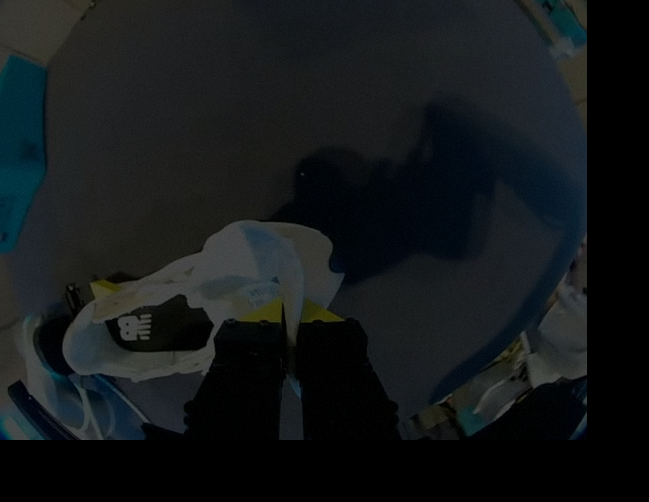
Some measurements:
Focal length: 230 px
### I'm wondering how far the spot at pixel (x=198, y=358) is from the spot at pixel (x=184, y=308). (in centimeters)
It's about 5.1 cm.

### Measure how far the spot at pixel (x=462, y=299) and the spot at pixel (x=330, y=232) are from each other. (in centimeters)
roughly 18.8 cm

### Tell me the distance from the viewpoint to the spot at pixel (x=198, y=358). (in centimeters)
I'd say 18.0 cm.

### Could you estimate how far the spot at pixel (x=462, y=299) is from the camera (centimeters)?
The camera is 20.9 cm from the spot at pixel (x=462, y=299).

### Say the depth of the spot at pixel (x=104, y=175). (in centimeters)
Its depth is about 21.2 cm.

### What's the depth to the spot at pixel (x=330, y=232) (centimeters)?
The depth is 20.8 cm.

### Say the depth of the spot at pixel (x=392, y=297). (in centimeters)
It's roughly 21.2 cm from the lens.

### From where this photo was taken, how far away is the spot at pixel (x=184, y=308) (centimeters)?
It's about 18.7 cm away.

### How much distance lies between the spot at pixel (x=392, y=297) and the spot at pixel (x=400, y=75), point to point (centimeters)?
Roughly 23.2 cm in a straight line.

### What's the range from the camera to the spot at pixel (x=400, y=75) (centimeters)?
Roughly 19.0 cm from the viewpoint.

